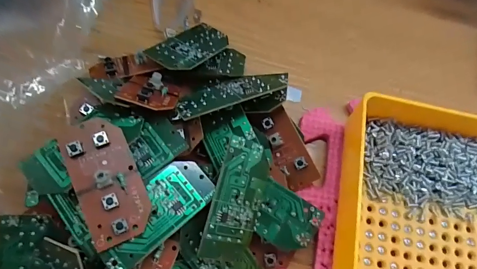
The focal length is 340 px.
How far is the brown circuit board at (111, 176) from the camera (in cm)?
16.1
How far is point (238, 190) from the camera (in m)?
0.171
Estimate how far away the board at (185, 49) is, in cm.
21.7
